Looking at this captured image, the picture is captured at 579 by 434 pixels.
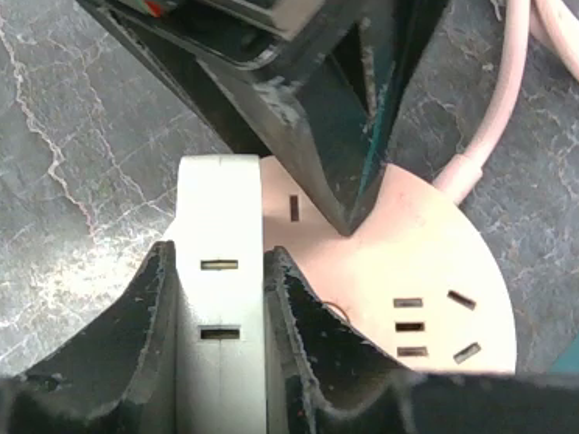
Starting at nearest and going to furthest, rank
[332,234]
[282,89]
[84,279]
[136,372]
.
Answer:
[136,372]
[282,89]
[332,234]
[84,279]

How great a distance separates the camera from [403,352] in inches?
7.06

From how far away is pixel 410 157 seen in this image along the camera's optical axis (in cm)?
22.3

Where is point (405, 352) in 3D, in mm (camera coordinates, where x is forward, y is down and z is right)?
(179, 35, 29)

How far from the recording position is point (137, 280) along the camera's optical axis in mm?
117

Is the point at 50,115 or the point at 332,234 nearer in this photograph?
the point at 332,234

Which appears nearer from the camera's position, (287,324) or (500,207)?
(287,324)

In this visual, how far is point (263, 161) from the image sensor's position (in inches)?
7.47

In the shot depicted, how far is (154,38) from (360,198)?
0.066m

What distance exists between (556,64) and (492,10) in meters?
0.029

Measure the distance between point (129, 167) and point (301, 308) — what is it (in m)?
0.129

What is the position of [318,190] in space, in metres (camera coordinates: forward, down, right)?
(0.166, -0.007, 0.007)

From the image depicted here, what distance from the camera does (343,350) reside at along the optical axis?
0.293 feet

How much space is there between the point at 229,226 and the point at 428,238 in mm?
77

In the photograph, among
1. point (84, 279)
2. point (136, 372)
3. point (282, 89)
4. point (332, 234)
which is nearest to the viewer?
point (136, 372)

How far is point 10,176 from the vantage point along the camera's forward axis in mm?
216

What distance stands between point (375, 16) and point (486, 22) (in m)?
0.112

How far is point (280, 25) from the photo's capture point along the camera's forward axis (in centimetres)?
10.3

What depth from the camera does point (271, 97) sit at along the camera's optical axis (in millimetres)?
119

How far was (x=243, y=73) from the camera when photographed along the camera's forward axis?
0.372 feet

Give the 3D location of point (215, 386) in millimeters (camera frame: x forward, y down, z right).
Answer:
(118, 29, -13)

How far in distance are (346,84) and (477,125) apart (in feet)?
0.293

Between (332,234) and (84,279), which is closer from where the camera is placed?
(332,234)
